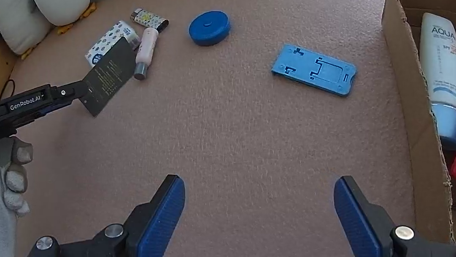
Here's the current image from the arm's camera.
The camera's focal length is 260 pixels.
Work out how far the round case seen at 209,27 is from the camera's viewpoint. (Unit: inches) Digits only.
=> 11.2
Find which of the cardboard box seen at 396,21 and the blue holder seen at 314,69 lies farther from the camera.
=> blue holder
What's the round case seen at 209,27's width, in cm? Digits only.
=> 5.0
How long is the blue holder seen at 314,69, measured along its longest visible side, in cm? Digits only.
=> 7.7
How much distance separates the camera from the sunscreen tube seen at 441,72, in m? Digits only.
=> 0.180
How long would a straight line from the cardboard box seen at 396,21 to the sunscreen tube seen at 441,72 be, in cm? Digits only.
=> 5.9
